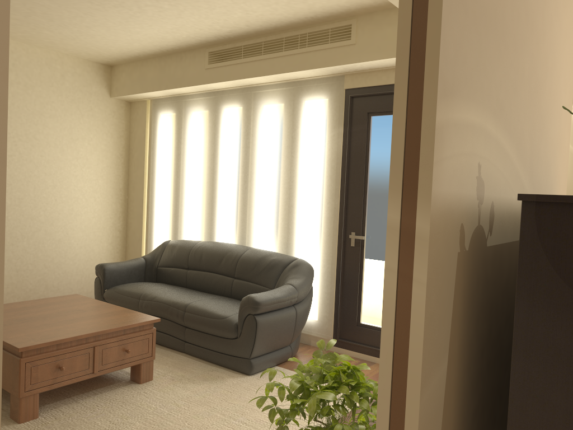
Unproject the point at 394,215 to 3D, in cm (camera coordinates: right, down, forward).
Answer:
(27, 0, 122)

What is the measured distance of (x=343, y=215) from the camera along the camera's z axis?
182 inches

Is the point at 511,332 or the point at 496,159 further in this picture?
the point at 511,332

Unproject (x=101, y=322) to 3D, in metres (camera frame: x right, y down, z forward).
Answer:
(-1.33, 0.78, 3.58)

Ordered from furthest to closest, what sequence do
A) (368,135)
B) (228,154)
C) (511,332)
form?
(228,154) > (368,135) > (511,332)

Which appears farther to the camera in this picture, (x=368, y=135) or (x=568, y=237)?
(x=368, y=135)

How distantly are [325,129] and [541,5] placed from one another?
2.83 metres

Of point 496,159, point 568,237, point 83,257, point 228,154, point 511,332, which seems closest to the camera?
point 568,237

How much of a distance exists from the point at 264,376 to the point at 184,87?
3.26 m

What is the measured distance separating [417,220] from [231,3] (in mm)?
3425

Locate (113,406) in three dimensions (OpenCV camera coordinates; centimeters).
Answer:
(-116, 127, 331)

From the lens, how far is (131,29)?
4.83 meters

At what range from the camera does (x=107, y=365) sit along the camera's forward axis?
136 inches

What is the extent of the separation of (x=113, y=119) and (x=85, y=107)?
0.40 meters

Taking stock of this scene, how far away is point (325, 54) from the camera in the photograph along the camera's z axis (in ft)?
14.4

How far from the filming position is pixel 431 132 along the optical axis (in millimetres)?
1162

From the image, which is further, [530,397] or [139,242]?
[139,242]

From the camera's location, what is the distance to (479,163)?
56.7 inches

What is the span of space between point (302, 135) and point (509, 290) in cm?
330

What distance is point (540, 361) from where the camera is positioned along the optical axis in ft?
4.09

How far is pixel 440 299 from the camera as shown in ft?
4.12

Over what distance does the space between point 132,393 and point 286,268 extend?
1726 mm

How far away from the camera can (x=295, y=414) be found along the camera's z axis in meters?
1.61
